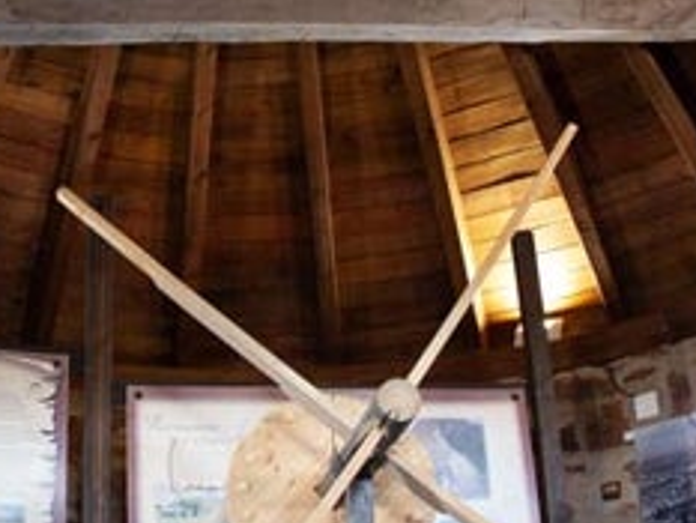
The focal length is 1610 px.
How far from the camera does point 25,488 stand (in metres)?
7.84

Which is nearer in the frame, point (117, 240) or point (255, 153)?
point (117, 240)

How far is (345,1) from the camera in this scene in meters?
5.47

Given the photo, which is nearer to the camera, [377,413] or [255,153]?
[377,413]

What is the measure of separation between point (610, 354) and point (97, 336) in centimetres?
293

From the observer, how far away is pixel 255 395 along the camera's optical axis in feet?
27.4

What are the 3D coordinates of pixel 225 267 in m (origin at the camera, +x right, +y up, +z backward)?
(-0.74, -0.04, -9.68)

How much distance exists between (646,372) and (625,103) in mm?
1467

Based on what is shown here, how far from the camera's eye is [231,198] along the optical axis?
9.60m

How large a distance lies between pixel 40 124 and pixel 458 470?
3.04 meters

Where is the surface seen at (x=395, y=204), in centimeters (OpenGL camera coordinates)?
(28, 34, -961)

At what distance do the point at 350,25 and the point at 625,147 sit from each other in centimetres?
387

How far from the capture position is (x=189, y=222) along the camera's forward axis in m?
9.19

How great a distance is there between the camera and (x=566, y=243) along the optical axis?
9.37 metres

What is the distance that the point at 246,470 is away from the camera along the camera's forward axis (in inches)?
284

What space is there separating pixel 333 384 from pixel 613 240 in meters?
1.77

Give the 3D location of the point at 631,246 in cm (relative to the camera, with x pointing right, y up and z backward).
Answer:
(157, 9, -920)

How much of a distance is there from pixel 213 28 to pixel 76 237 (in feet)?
13.0

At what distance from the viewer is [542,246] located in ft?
30.8

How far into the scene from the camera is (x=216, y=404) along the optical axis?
8287 mm
